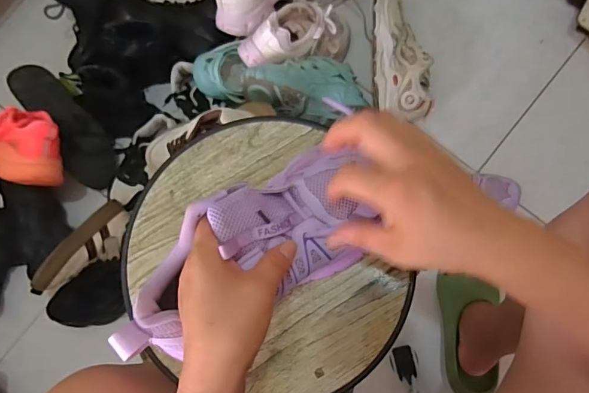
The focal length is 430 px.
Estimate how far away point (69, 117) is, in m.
0.79
